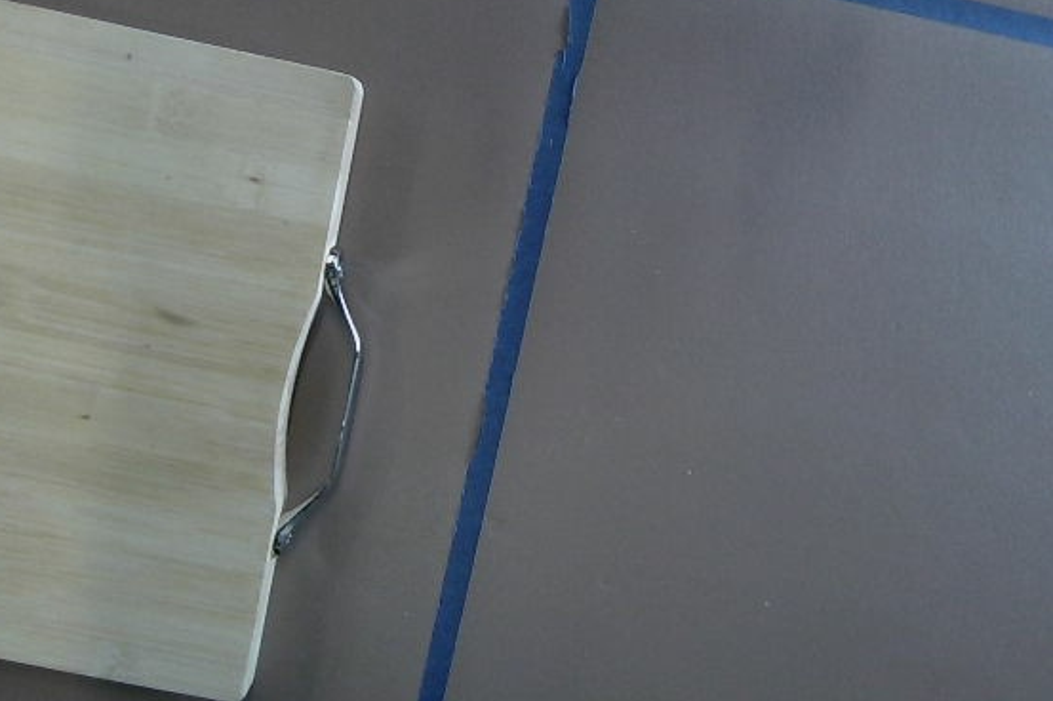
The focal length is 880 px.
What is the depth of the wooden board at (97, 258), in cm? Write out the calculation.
Real size ~ 24.2 cm
Edge pixels: (21, 662), (140, 33)
Size in pixels = sqrt((140 - 21)**2 + (662 - 33)**2) = 640 px
Distance from the camera = focal length * real size / size in pixels = 880 * 24.2 / 640 = 33.3 cm
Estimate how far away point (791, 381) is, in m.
0.344
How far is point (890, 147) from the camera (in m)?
0.337
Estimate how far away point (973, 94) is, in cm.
33.6
